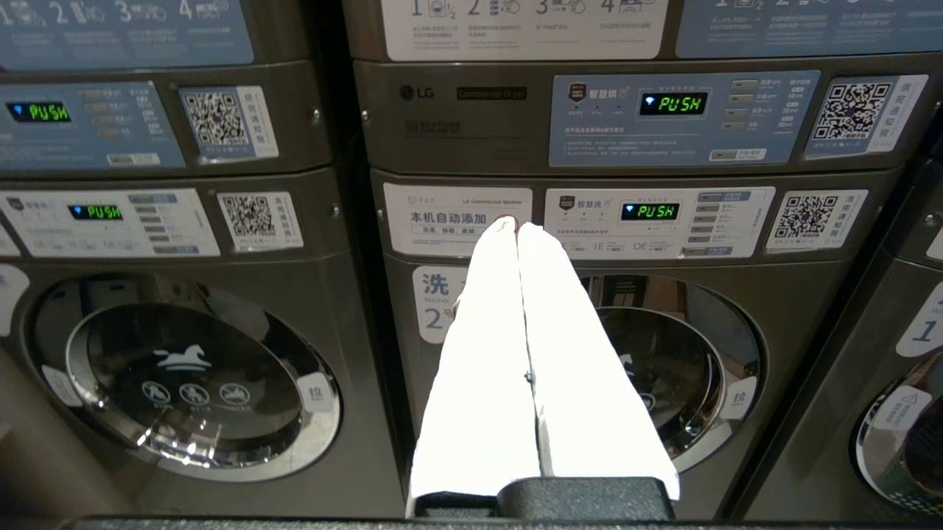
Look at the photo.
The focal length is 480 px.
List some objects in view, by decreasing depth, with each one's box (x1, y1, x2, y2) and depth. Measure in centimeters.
gray washing machine: [737, 161, 943, 523]; 83.1 cm
gray washing machine: [0, 168, 404, 517]; 82.0 cm
gray washing machine: [372, 169, 900, 520]; 69.3 cm
gray commercial dryer: [0, 0, 357, 180]; 55.4 cm

